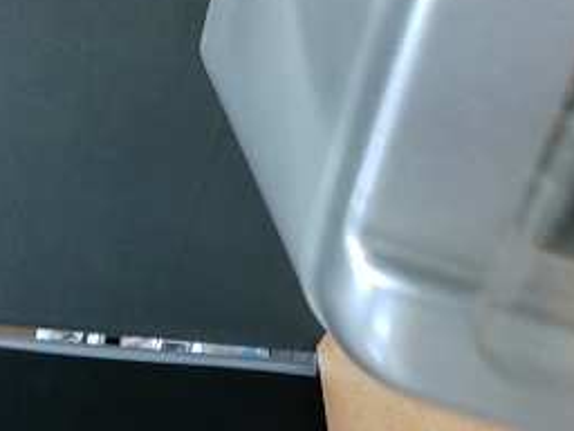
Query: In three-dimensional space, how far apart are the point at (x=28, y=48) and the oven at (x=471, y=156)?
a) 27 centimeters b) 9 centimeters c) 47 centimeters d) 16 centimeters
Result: c) 47 centimeters
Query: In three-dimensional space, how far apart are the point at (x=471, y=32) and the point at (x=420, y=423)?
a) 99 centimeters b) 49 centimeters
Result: b) 49 centimeters
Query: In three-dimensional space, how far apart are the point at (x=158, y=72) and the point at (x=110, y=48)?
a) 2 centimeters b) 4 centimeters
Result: b) 4 centimeters
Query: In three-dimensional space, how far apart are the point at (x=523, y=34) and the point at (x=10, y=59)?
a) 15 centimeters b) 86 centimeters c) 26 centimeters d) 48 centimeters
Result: d) 48 centimeters
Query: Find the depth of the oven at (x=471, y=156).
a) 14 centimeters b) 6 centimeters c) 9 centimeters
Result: c) 9 centimeters
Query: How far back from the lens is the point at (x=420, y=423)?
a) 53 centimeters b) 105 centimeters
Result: a) 53 centimeters
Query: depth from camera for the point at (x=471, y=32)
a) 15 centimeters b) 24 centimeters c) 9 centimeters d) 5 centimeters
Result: c) 9 centimeters
